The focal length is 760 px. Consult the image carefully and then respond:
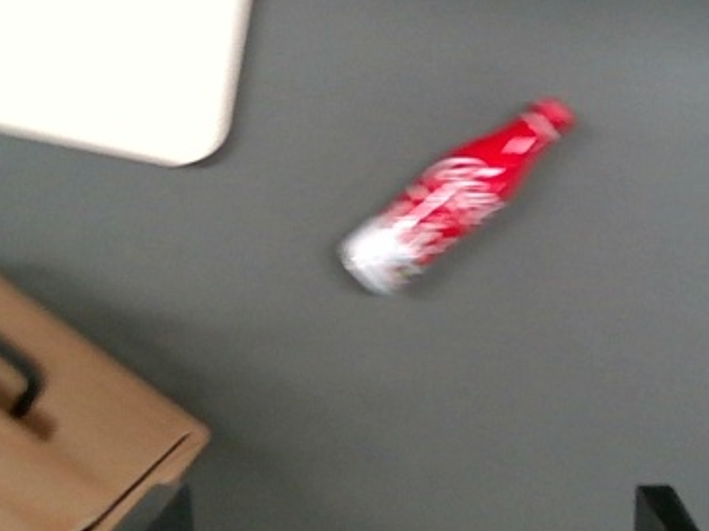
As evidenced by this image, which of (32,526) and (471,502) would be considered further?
(471,502)

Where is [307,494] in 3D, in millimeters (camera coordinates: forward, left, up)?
(640, 37, -190)

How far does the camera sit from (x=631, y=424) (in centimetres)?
59.2

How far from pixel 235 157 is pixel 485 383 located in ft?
0.872

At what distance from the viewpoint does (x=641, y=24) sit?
53.5 centimetres

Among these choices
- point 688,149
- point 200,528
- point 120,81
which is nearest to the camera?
point 688,149

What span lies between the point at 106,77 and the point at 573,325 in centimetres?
40.9

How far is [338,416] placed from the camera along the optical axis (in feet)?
2.045

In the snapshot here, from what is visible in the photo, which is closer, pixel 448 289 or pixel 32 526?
pixel 32 526

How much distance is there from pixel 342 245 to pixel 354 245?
0.079ft

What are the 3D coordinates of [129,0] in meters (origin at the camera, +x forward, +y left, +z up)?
(0.583, 0.167, 0.199)

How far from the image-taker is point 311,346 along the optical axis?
0.616 meters

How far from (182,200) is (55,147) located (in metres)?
0.106

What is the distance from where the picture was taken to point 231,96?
0.587 metres

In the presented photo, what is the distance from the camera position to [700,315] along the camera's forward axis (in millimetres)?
568

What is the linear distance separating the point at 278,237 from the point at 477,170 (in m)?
0.168

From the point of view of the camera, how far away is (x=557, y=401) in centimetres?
59.6

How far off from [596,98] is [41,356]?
449mm

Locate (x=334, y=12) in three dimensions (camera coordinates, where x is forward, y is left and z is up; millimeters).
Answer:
(564, 14, 190)

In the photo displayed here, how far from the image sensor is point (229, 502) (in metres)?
0.650

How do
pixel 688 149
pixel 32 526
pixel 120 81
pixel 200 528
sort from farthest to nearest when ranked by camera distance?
pixel 200 528
pixel 120 81
pixel 688 149
pixel 32 526

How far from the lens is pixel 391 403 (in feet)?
2.018

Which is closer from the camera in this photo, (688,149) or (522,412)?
(688,149)
